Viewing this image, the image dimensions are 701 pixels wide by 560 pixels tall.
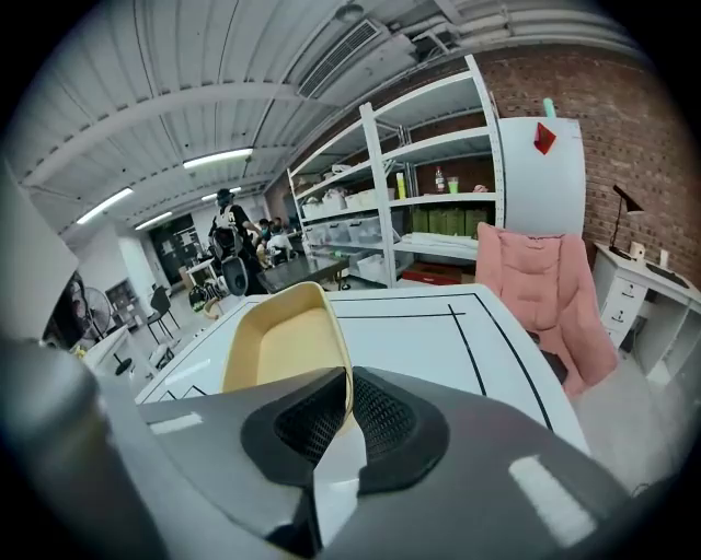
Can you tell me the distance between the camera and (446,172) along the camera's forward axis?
140.3 centimetres

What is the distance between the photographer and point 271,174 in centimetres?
452.6

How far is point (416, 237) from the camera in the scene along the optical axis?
148.0 centimetres

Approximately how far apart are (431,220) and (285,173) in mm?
4445

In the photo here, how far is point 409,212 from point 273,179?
4873mm

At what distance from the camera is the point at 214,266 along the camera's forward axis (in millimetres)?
3269

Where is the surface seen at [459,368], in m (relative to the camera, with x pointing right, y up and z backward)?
(0.165, -0.126, -0.209)

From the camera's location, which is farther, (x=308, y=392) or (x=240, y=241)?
(x=240, y=241)

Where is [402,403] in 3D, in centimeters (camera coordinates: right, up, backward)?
(2.3, -5.3, -6.3)

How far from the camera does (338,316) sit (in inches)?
15.89

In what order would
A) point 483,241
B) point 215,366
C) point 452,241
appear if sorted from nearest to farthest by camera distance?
point 215,366 < point 483,241 < point 452,241

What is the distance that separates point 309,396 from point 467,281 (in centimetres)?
165.5

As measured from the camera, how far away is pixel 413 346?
10.76 inches

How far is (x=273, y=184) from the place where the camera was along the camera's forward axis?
4.808 meters

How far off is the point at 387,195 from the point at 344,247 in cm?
97.8

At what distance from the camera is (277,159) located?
3747mm

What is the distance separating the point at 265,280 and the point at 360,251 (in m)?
1.320

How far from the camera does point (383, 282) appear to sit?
192.0 cm

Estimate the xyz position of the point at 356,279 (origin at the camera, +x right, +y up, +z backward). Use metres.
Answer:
(0.091, 0.074, -2.405)

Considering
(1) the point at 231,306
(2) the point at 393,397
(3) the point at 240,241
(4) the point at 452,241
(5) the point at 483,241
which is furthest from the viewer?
(1) the point at 231,306

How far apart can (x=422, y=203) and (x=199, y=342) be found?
1.939 meters

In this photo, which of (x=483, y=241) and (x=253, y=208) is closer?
(x=483, y=241)

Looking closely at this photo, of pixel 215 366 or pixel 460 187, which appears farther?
pixel 460 187
